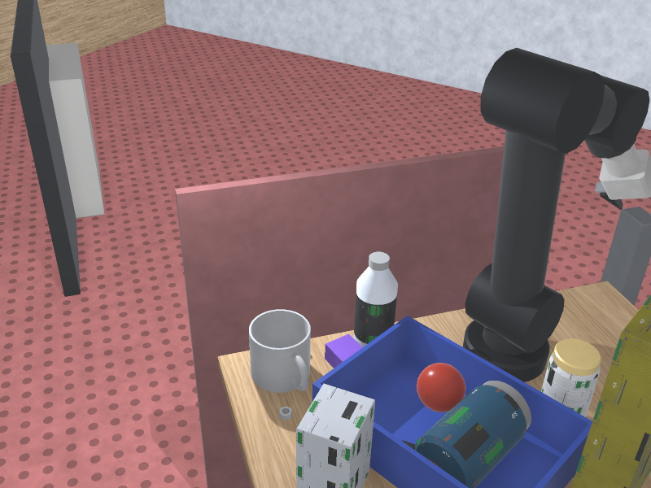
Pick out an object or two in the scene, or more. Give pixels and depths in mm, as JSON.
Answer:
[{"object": "box", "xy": [334, 440], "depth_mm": 795}]

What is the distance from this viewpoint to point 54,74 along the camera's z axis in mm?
2580

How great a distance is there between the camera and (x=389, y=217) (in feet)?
4.67

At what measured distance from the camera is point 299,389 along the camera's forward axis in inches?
39.53

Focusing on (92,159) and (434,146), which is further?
(434,146)

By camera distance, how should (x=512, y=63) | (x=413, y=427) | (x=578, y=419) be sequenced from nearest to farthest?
(x=512, y=63)
(x=578, y=419)
(x=413, y=427)

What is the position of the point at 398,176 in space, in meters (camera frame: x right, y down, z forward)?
(0.139, -0.130, 1.376)

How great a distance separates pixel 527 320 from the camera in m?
0.99

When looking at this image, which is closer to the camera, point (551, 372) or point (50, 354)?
point (551, 372)

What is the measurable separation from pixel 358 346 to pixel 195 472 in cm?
94.9

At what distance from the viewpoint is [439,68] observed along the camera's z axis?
408.6 cm

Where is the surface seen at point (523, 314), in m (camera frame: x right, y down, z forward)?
(0.273, 0.097, 0.994)

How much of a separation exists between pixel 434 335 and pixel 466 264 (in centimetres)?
55.4

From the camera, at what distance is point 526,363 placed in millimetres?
1043

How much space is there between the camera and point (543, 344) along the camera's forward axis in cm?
107.9

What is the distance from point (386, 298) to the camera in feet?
3.46

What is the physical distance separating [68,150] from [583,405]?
7.324 ft

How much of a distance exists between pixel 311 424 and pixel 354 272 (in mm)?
680
